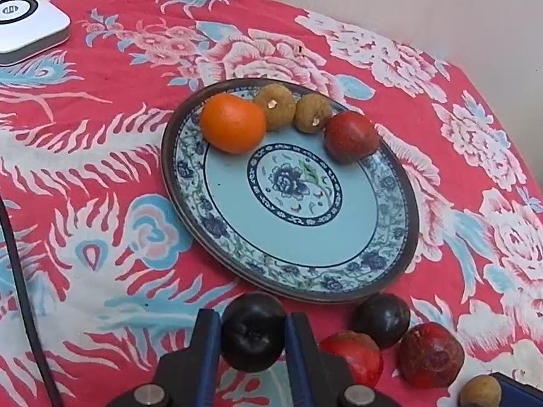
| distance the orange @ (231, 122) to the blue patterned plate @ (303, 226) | 6.4 cm |
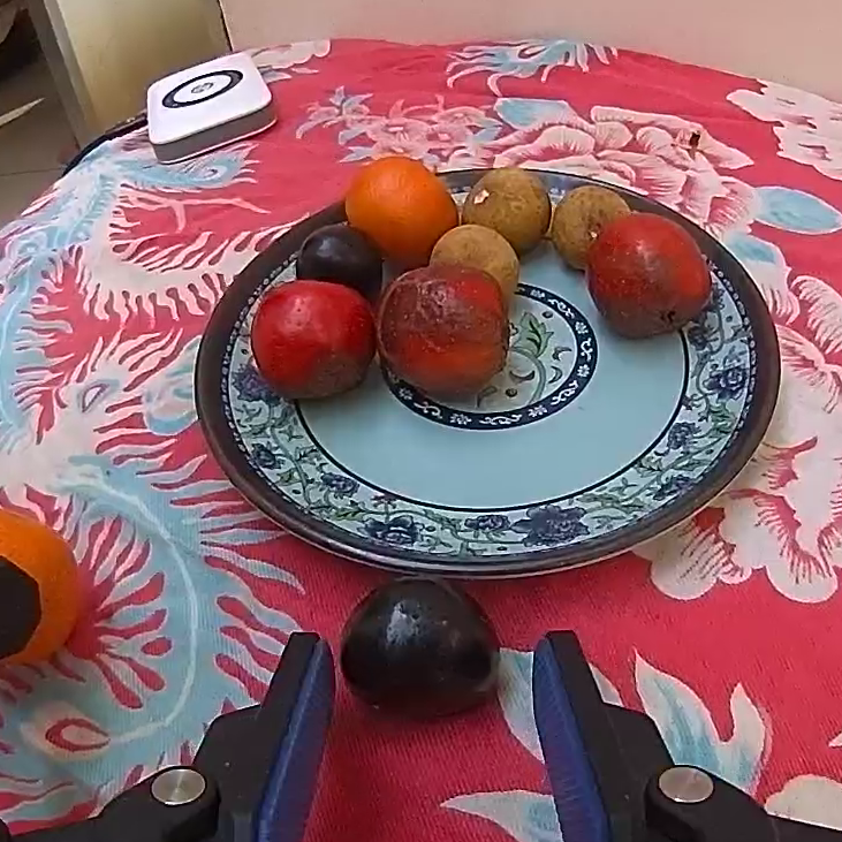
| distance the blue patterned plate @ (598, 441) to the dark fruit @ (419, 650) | 7.2 cm |
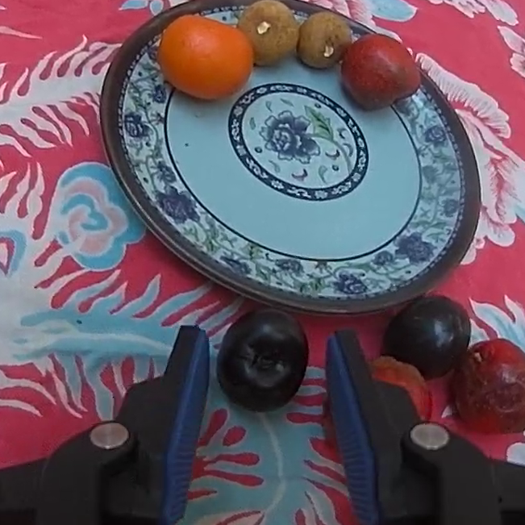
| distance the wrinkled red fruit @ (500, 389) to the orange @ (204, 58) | 14.5 cm |
